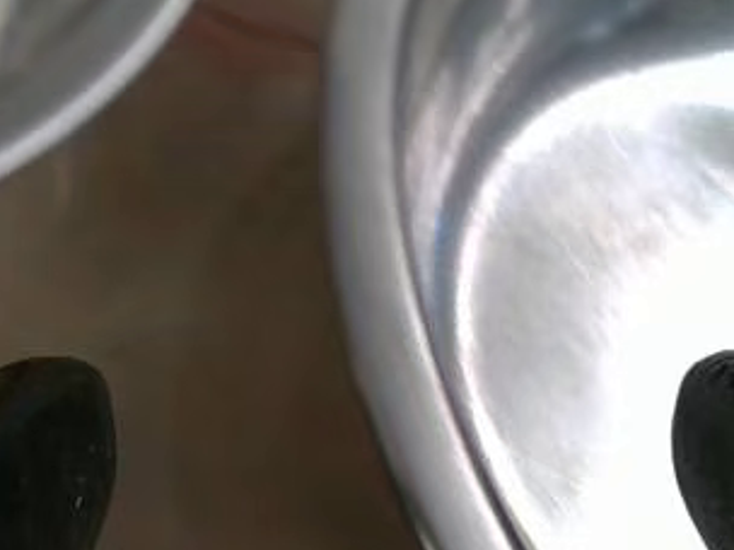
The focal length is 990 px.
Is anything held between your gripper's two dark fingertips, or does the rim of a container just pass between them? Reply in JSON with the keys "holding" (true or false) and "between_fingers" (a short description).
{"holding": false, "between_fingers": "rim of a shiny metal container"}

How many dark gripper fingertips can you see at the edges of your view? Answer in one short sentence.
I can see two dark fingertips.

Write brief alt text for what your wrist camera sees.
Close-up of a shiny metal container on a brown surface

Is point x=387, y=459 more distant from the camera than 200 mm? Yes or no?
no

